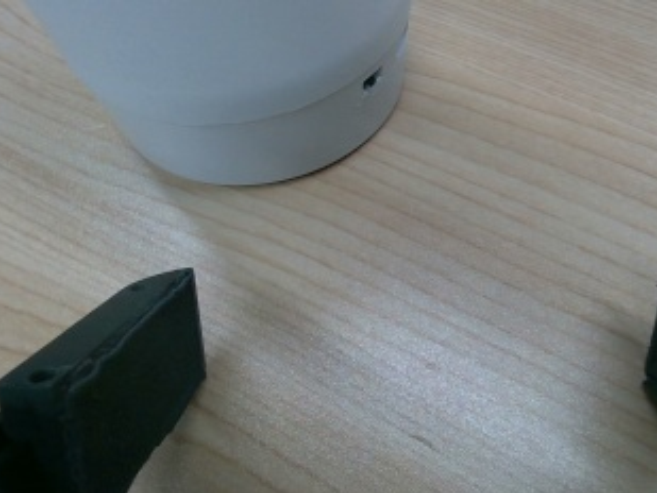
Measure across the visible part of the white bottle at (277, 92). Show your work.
Actual size ~ 6.8 cm
Opposite edges: (94, 92), (398, 92)
Size in the image = 398 - 94 = 304 px
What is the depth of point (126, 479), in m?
0.063
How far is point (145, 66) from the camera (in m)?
0.082
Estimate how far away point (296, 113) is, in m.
0.097
